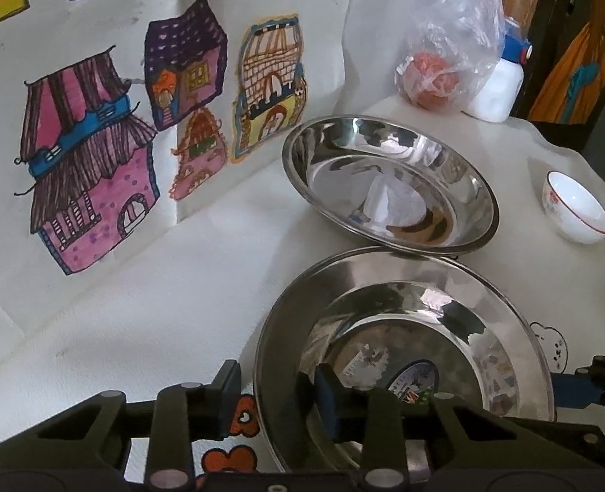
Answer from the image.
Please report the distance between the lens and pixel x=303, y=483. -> About 5.3 cm.
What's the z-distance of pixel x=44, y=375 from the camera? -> Close to 14.0 cm.
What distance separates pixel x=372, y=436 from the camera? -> Pixel x=372, y=436 sits about 7.1 cm away.
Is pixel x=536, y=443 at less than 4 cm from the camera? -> no
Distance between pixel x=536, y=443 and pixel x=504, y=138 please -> Approximately 46.4 cm.
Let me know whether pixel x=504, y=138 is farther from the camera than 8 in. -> yes
